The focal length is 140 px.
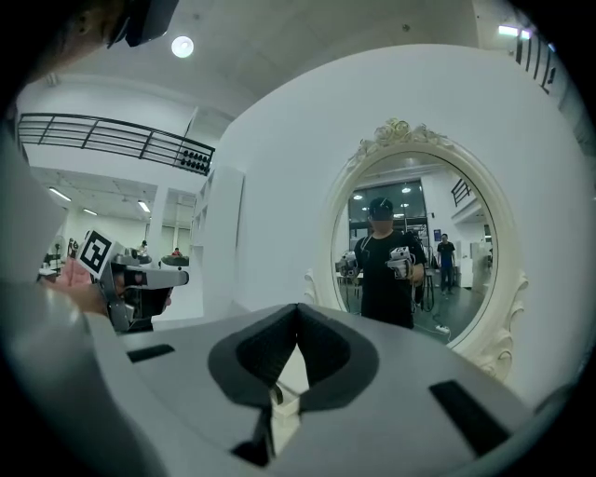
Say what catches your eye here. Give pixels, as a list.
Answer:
- oval white-framed mirror [420,251]

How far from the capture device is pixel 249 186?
1.005m

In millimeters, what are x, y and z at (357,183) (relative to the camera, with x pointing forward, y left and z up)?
(397, -180, 161)

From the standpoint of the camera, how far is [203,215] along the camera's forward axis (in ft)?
3.521

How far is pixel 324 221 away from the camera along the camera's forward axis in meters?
0.431

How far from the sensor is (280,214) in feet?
2.275

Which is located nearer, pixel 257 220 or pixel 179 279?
pixel 179 279

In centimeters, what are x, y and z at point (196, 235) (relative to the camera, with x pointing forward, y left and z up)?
(119.6, 99.2, 1.5)

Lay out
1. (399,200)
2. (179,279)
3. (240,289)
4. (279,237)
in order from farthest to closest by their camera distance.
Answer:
(240,289) → (279,237) → (399,200) → (179,279)

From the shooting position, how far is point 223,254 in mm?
938

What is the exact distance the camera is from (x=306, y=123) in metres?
0.649

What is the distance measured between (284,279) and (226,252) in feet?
1.898

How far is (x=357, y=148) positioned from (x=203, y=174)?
342.6 centimetres

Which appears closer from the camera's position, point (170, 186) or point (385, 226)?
point (385, 226)

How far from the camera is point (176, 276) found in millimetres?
181

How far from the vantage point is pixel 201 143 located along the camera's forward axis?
2556mm

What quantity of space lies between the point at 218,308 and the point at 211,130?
4.769 m

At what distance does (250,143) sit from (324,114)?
902 millimetres
